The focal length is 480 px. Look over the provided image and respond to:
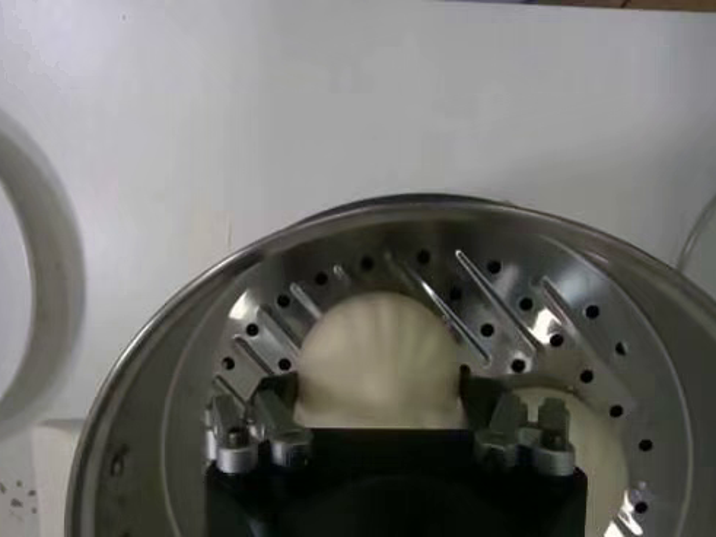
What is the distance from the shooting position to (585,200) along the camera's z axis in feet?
1.223

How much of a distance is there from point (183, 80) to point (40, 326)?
0.245 meters

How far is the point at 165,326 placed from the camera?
0.586ft

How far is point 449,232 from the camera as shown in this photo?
23.8cm

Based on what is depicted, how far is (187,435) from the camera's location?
9.79 inches

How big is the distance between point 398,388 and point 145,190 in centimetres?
28.5

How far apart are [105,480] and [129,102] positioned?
29.5 cm

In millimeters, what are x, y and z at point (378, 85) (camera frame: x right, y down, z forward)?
(16, -140, 367)

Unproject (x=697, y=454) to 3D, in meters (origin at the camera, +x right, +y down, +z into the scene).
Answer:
(0.168, 0.092, 0.234)

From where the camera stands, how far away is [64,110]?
1.245ft

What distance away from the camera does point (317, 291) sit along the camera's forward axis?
247 millimetres

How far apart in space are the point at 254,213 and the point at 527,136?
222mm

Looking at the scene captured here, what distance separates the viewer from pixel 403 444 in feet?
0.508

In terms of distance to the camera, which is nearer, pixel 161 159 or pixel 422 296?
pixel 422 296

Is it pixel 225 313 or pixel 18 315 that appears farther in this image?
pixel 18 315

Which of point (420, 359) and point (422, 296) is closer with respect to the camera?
point (420, 359)

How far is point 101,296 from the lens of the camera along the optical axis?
1.325 ft

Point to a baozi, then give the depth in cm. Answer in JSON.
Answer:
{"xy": [378, 358], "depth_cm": 21.6}
